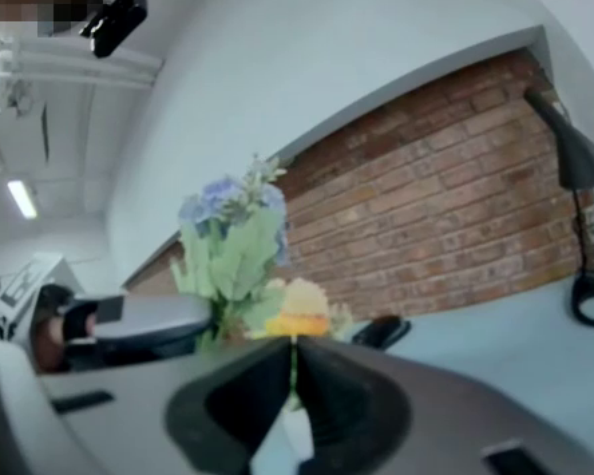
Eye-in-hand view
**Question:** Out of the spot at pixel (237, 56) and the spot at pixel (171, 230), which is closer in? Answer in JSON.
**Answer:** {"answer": "spot at pixel (237, 56)"}

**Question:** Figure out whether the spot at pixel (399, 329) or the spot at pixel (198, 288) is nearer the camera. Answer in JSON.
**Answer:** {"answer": "spot at pixel (198, 288)"}

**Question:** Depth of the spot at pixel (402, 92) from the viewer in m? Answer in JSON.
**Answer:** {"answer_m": 0.473}

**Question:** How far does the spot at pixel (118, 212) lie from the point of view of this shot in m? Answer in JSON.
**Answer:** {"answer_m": 2.392}

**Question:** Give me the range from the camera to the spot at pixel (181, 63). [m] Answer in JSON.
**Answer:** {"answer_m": 0.979}

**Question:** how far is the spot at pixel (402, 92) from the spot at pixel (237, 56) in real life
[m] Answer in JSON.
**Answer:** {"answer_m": 0.727}

